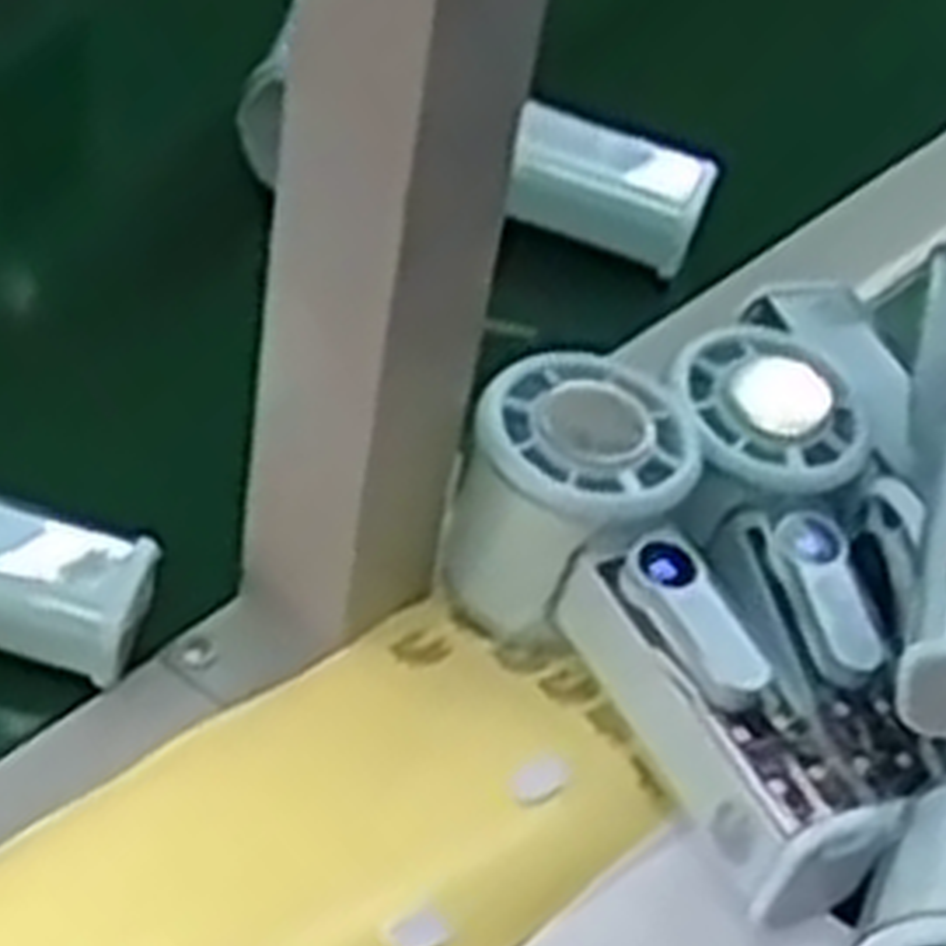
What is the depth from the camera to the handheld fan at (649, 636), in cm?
53.2
